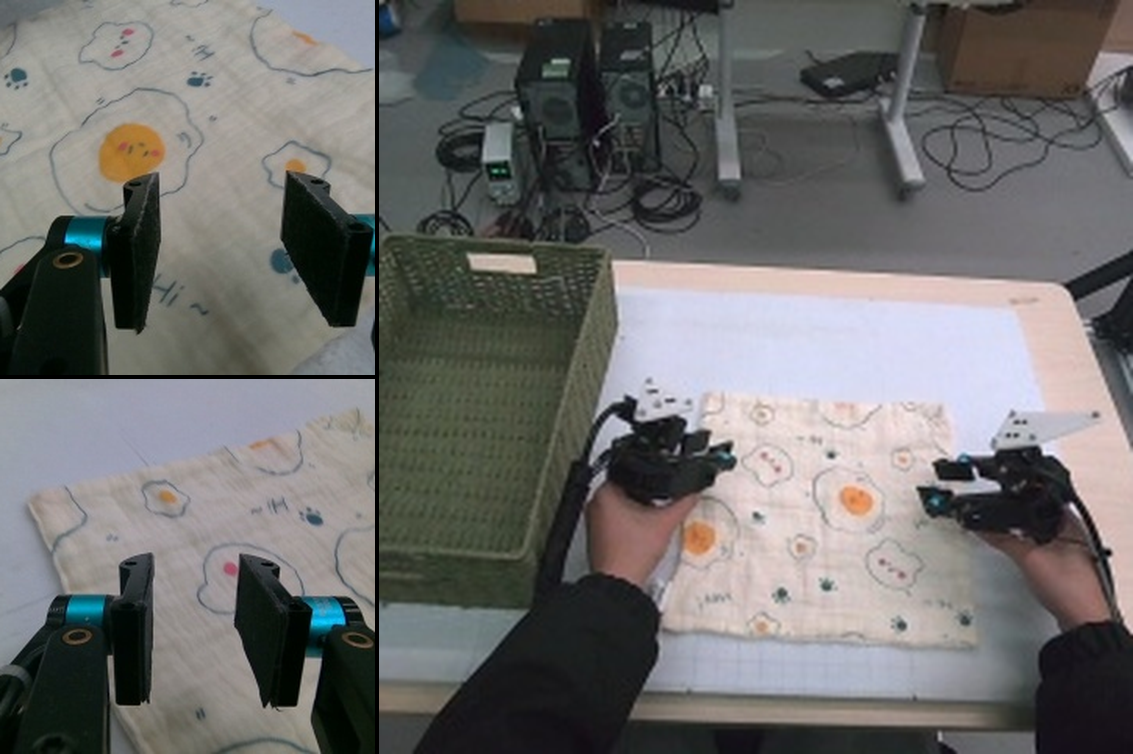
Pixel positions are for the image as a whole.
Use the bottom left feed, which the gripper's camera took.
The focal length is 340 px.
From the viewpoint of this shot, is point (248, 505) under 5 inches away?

no

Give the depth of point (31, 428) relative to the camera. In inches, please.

8.1 inches.

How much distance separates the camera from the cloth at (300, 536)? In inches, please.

I'd estimate 8.1 inches.

